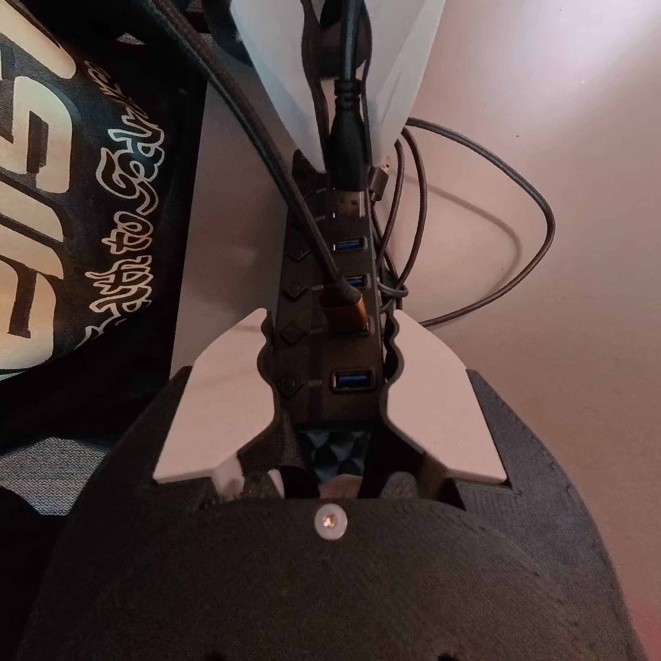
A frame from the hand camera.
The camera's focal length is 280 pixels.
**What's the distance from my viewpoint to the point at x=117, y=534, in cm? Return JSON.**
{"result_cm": 5.1}

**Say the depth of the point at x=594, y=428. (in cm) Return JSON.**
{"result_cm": 20.5}

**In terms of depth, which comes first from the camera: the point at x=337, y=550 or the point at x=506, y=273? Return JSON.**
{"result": "point at x=337, y=550"}

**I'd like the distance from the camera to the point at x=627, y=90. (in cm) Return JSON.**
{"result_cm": 23.7}

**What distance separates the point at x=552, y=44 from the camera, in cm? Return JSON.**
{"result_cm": 23.3}

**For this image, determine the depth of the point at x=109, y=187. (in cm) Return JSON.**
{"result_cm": 18.4}

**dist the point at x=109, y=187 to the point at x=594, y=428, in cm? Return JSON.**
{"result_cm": 38.1}

